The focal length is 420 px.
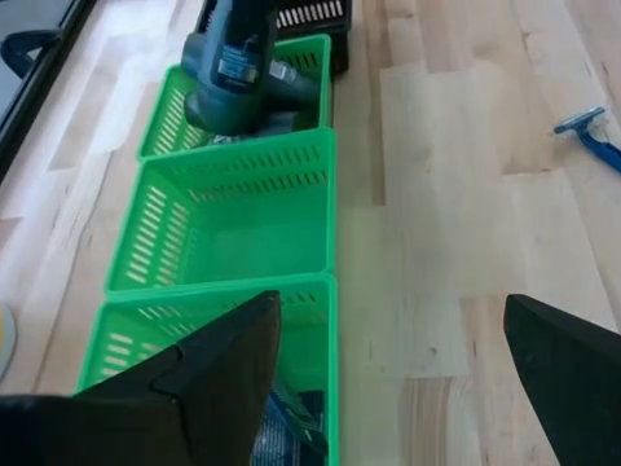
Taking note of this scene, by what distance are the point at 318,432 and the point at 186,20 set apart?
517 mm

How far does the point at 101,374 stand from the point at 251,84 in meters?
0.208

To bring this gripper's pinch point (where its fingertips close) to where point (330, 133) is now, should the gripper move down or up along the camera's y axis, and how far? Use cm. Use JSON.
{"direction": "up", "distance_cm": 8.8}

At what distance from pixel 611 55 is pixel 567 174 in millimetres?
133

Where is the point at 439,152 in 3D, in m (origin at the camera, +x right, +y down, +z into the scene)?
(0.103, -0.064, 0.325)

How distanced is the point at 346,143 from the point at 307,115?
0.134ft

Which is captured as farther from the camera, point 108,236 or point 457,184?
point 108,236

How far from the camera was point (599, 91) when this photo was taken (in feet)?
1.015

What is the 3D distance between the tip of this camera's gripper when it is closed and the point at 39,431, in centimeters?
8.3

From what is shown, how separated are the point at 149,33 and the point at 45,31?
122 mm

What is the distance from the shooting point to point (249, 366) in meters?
0.085

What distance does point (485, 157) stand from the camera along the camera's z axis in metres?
0.310

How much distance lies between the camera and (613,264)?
0.789 feet

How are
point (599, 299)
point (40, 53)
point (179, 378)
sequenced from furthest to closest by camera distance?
point (40, 53)
point (599, 299)
point (179, 378)

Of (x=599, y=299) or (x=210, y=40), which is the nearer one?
(x=599, y=299)

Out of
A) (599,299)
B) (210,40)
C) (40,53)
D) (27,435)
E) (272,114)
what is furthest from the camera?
(40,53)

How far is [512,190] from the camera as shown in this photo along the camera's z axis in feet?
0.947

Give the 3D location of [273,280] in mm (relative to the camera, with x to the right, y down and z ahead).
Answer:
(-20, 27, 241)

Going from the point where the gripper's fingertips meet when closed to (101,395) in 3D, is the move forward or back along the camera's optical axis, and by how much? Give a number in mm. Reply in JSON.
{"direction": "back", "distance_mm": 47}

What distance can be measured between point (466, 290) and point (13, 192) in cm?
44.7

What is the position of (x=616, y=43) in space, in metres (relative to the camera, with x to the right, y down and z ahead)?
(0.259, -0.161, 0.328)

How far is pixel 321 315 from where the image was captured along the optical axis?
0.264 m

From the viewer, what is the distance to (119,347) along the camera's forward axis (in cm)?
27.2

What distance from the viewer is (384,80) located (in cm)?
38.6

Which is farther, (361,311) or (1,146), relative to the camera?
(1,146)

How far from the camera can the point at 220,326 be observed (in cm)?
8.6

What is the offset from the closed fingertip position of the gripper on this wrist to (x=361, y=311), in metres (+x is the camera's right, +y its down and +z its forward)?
(0.013, 0.032, 0.169)
